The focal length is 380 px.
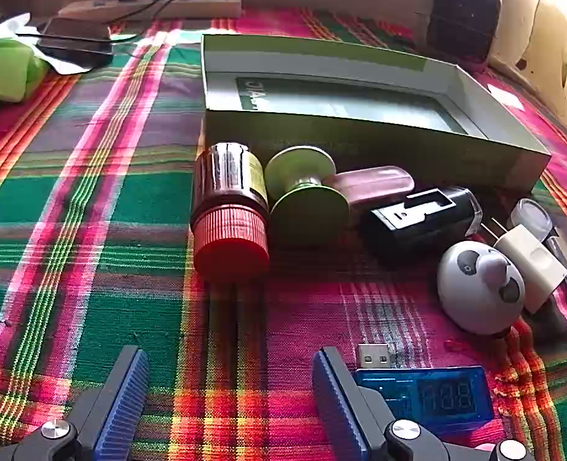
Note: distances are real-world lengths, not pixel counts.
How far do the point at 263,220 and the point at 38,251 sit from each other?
10.2cm

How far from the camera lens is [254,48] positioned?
287 millimetres

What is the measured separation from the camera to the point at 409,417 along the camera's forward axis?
0.349ft

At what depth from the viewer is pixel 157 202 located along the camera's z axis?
0.578 ft

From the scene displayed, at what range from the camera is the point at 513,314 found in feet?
0.47

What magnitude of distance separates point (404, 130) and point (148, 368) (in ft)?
0.56

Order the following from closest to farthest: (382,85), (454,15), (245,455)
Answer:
(245,455), (382,85), (454,15)

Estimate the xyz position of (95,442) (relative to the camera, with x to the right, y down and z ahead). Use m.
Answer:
(-0.039, 0.045, 0.065)

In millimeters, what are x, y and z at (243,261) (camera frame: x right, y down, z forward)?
(-14, 11, 136)

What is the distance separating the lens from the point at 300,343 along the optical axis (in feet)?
0.44

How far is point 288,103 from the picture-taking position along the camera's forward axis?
0.27m

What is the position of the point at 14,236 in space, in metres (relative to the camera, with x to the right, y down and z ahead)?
(-0.127, 0.001, 0.148)

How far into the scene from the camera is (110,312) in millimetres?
130

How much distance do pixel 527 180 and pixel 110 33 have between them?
453mm

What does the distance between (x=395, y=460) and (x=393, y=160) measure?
0.17m

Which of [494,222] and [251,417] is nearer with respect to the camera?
[251,417]

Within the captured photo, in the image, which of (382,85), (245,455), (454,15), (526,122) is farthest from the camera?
(454,15)

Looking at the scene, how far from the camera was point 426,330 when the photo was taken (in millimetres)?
146

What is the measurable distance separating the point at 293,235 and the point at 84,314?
9.1cm

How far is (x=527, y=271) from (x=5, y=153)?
306 millimetres

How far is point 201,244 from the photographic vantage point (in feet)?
0.43

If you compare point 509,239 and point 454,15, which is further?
point 454,15

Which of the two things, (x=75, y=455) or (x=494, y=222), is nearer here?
(x=75, y=455)
